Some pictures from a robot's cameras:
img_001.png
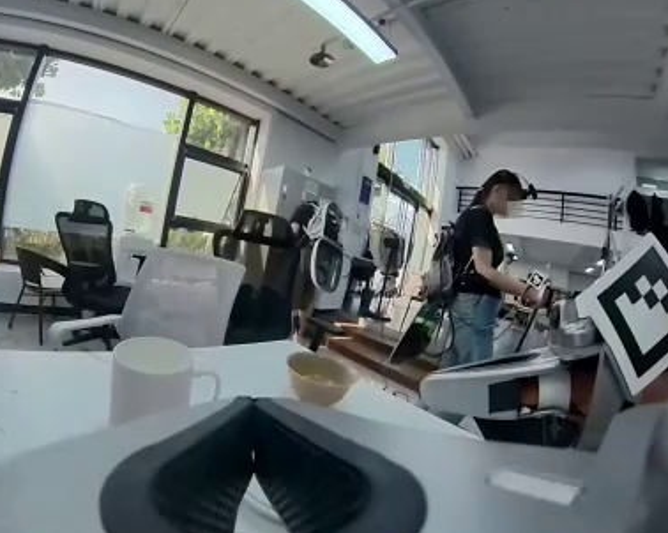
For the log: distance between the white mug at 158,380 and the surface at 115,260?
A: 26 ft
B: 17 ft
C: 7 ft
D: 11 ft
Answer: C
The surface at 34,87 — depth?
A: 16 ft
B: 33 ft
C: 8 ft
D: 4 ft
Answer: D
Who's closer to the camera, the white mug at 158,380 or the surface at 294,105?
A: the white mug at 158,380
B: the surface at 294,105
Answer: A
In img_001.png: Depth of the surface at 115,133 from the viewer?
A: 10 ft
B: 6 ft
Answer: B
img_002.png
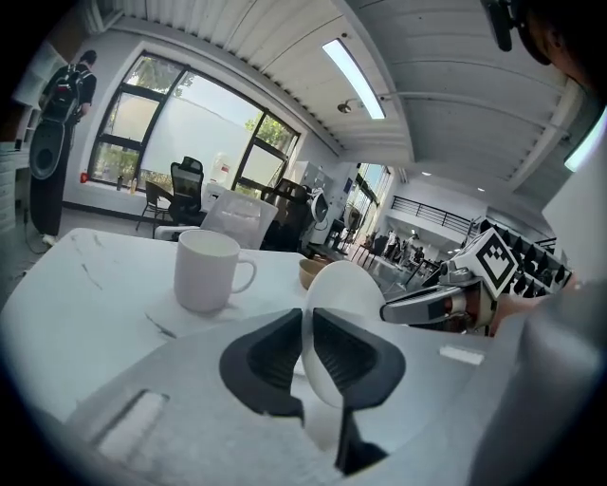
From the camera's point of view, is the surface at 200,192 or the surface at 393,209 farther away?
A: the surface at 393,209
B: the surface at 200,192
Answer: A
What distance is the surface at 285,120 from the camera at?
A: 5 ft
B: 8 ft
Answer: B
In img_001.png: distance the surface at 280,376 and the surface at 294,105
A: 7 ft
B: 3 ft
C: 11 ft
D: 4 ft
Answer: C
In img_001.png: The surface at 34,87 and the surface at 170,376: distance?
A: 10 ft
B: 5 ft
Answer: A
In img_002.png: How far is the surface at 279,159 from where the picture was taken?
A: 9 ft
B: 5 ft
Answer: A
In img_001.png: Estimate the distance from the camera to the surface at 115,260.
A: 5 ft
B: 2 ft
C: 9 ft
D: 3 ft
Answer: A
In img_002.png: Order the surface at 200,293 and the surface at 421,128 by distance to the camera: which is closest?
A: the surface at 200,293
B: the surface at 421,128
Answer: A
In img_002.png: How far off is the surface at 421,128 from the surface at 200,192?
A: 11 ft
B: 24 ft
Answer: A
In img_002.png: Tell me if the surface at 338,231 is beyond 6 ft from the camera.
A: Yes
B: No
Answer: A
